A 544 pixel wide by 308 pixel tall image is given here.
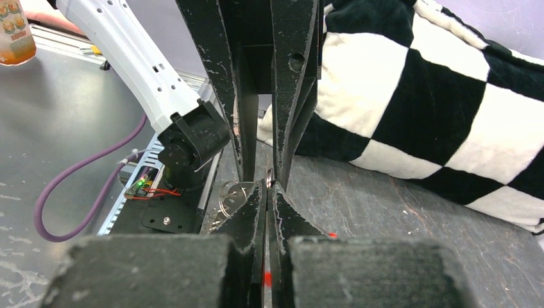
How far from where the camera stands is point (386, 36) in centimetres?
43.9

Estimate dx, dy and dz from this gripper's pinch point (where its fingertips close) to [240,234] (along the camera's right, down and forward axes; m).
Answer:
(-0.007, 0.005, -0.072)

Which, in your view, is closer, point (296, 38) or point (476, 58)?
point (296, 38)

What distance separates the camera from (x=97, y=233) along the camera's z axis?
0.374 metres

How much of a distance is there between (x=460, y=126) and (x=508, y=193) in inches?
8.36

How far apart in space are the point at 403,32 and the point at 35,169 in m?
0.604

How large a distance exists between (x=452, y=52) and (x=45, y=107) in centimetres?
70.4

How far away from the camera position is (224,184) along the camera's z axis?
464 millimetres

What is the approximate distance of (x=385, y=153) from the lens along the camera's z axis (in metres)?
0.497

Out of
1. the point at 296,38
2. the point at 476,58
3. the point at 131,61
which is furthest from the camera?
the point at 476,58

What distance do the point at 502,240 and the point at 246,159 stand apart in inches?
26.08

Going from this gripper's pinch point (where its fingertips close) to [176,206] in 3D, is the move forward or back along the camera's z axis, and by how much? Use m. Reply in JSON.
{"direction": "forward", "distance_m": 0.273}

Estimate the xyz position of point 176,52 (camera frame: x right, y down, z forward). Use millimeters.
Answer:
(-221, -242, 651)

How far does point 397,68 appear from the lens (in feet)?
1.444

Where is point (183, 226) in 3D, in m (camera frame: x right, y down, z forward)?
(-0.127, 0.105, 0.405)

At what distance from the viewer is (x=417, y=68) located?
1.441 feet

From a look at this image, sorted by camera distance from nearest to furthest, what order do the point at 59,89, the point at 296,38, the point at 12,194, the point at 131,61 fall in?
the point at 296,38, the point at 131,61, the point at 12,194, the point at 59,89

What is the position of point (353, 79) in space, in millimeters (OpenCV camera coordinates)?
(137, -125, 457)

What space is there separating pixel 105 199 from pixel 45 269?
0.359 ft

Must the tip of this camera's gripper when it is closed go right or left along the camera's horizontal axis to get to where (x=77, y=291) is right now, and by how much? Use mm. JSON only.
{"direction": "left", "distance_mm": 19}

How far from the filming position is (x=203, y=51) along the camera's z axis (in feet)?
0.474

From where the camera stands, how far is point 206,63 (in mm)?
148

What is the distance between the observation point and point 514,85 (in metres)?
0.458

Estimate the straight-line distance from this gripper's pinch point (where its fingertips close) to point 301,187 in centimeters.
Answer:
38.4

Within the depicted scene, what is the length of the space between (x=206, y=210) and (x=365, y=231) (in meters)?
0.282

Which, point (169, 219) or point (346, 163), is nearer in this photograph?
point (169, 219)

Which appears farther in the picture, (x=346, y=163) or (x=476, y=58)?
(x=346, y=163)
